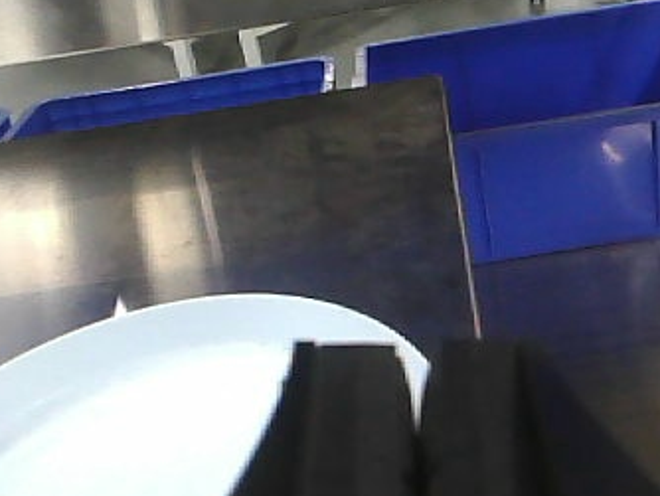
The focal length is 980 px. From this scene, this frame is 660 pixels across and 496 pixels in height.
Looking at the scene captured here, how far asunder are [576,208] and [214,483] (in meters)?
0.86

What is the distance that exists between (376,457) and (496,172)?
101.0 centimetres

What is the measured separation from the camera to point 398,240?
0.42 metres

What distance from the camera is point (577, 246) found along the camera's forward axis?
1.14 metres

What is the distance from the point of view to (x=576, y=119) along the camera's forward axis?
1.04 metres

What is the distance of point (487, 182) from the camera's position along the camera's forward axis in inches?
42.96

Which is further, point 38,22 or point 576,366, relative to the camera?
point 576,366

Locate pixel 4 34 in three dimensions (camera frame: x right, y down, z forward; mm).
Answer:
(-181, -120, 565)

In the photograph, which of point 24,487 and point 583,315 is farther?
point 583,315

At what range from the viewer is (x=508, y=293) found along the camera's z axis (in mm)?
1112

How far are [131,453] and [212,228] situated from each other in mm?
147

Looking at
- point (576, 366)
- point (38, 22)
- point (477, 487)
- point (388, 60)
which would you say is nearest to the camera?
point (477, 487)

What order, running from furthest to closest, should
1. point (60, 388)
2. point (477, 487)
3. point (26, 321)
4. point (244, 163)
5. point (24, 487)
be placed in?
1. point (244, 163)
2. point (26, 321)
3. point (60, 388)
4. point (24, 487)
5. point (477, 487)

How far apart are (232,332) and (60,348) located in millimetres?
58

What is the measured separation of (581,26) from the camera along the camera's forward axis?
124.0 centimetres

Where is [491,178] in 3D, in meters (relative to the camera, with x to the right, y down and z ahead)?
(0.179, -0.076, 1.088)

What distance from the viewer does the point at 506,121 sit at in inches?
51.07

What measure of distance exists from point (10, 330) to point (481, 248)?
790mm

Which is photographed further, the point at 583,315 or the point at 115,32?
the point at 583,315

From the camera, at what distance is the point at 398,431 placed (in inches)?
3.90

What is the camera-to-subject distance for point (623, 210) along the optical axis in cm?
111.0

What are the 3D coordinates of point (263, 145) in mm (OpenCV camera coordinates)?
(-35, -55, 529)

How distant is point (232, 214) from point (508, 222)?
700 millimetres
